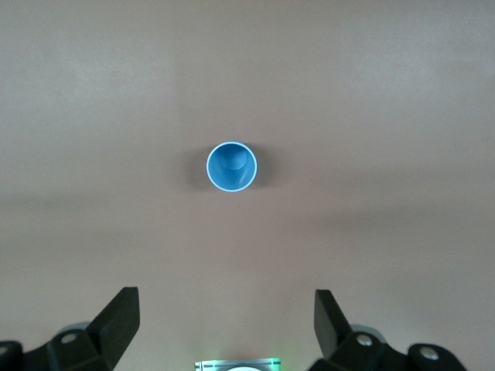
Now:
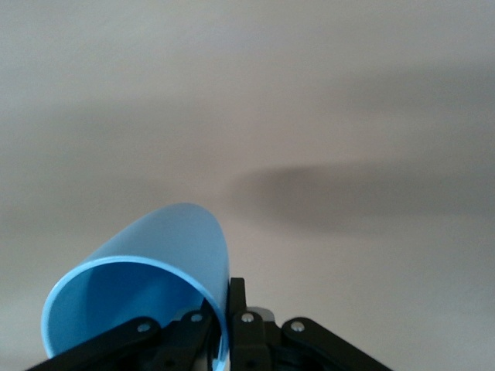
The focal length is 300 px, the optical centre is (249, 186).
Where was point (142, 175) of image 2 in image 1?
[151, 168]
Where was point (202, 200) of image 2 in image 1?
[185, 183]
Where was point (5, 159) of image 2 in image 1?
[63, 159]
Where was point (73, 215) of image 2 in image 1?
[100, 196]
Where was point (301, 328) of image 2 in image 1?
on the gripper
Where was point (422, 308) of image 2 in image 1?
[310, 248]
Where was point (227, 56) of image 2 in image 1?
[204, 107]
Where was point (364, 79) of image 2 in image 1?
[267, 120]
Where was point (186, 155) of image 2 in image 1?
[178, 157]
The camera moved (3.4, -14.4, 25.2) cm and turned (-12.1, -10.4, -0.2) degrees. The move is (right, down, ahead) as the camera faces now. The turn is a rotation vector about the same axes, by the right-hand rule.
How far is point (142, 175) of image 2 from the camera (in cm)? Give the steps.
In image 1: (151, 168)
Lens distortion: small
Without the rotation = (151, 168) rotated by (12.1, 10.4, 0.2) degrees = (206, 104)
Parallax in y = 104 - 175 = -71 px
Pixels from centre = 104 - 186 = -82 px
Depth = (focal length * move down - pixels from centre * move ahead) / parallax = (300 * (-14.4) - (-82) * 25.2) / (-71) = (-4320 - (-2066.4)) / (-71) = -2253.6 / (-71) = 31.7 cm
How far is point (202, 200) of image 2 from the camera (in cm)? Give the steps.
In image 1: (185, 183)
Lens distortion: small
Without the rotation = (185, 183) rotated by (12.1, 10.4, 0.2) degrees = (240, 119)
Parallax in y = 119 - 200 = -81 px
Pixels from centre = 119 - 186 = -67 px
Depth = (focal length * move down - pixels from centre * move ahead) / parallax = (300 * (-14.4) - (-67) * 25.2) / (-81) = (-4320 - (-1688.4)) / (-81) = -2631.6 / (-81) = 32.5 cm
